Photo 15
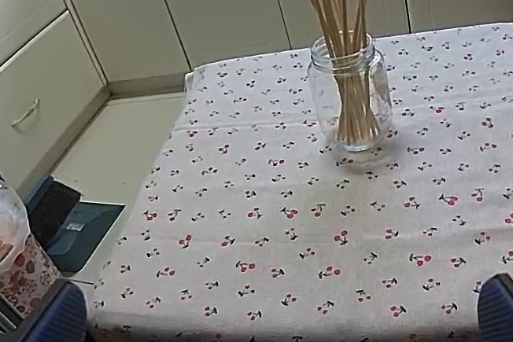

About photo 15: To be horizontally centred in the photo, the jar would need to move left.
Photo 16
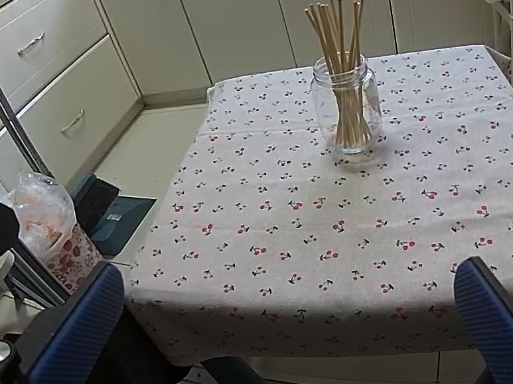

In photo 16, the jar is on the right.
